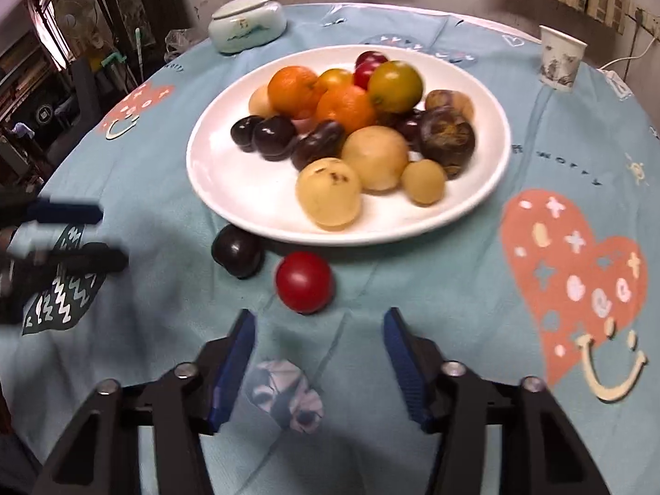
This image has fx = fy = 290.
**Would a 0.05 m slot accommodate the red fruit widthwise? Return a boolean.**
true

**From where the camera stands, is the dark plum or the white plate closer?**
the dark plum

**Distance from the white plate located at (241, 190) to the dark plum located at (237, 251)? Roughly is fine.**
0.06 m

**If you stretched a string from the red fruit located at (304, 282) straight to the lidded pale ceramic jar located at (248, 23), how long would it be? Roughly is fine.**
0.42 m

